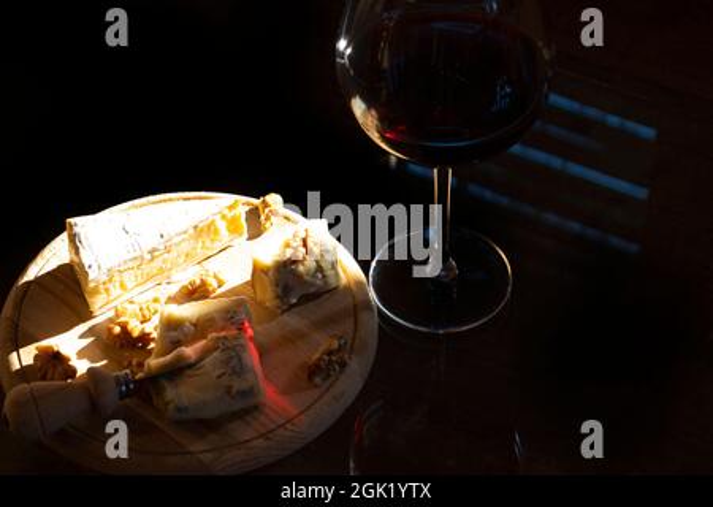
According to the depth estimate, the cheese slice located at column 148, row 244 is 42.1 in from the camera.
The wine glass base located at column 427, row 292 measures 3.0 in across.
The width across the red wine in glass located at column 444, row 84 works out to 4.1 in.
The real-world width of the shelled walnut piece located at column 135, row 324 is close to 1.0 in.
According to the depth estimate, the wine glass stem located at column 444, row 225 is 42.4 in from the camera.
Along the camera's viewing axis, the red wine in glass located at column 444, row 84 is 39.6 in out.
